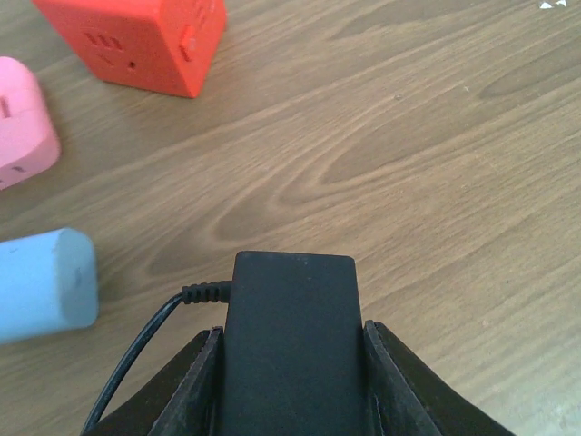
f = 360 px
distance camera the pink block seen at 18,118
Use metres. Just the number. 0.176
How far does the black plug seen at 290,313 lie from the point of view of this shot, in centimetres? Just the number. 8.9
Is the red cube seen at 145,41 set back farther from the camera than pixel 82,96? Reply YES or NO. NO
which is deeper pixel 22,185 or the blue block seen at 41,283 pixel 22,185
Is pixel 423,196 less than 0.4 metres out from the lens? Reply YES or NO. YES
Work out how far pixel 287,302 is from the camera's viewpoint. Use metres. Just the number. 0.091
